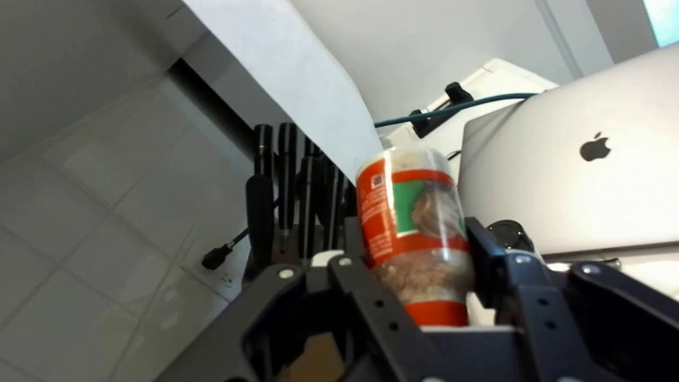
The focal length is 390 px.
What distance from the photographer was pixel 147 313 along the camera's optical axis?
1.659ft

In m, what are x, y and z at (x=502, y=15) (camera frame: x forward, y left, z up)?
(0.957, -0.394, 0.440)

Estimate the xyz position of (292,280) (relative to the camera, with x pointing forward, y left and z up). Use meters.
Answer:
(0.114, 0.015, -0.025)

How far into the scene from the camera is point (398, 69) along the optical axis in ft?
3.298

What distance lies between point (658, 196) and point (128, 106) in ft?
2.585

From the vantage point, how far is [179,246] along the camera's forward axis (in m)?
0.622

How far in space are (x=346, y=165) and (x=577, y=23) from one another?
99.0 cm

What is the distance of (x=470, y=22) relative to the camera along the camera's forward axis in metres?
0.962

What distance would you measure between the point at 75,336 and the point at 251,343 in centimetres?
43.5

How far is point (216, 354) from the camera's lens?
87 millimetres

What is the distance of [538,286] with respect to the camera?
105mm

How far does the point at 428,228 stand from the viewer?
0.468 feet

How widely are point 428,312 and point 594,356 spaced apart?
48 millimetres

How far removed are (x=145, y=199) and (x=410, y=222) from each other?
22.89 inches

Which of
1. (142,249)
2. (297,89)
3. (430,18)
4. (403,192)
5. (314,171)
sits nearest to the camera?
(403,192)

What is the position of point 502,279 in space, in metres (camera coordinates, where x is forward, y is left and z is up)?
(0.123, -0.050, -0.027)

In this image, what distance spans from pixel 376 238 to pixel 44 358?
0.411 metres

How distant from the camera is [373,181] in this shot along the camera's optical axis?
0.537 feet

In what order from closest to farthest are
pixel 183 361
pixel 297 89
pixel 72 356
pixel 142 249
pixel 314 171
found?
1. pixel 183 361
2. pixel 297 89
3. pixel 314 171
4. pixel 72 356
5. pixel 142 249

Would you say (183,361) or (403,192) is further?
(403,192)

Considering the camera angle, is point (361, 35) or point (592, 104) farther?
point (361, 35)

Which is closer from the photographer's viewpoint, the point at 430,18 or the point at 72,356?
the point at 72,356

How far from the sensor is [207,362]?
3.31 inches
